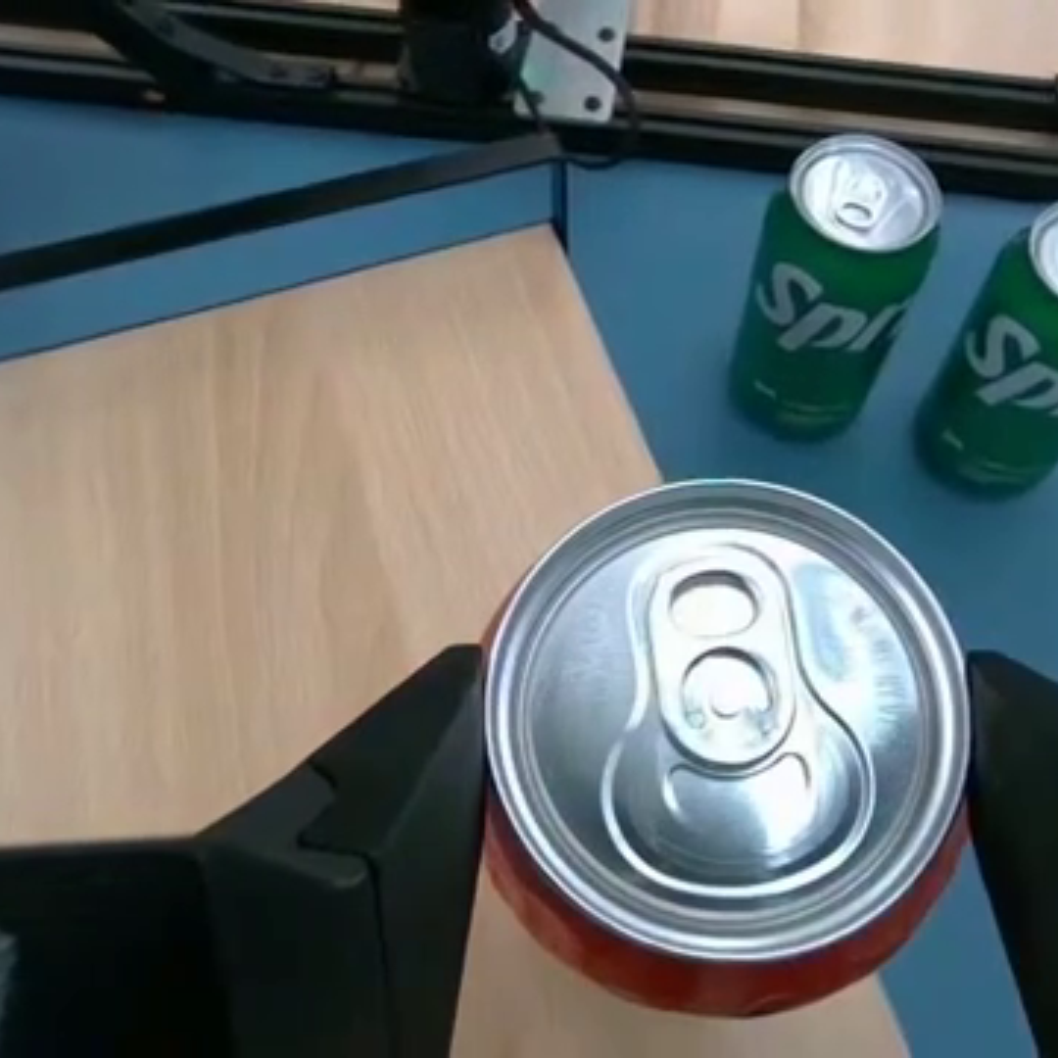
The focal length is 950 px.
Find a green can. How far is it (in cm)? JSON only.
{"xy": [850, 221], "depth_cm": 32.6}
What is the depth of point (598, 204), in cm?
48.6
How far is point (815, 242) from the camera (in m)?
0.328
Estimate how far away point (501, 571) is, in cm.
24.1
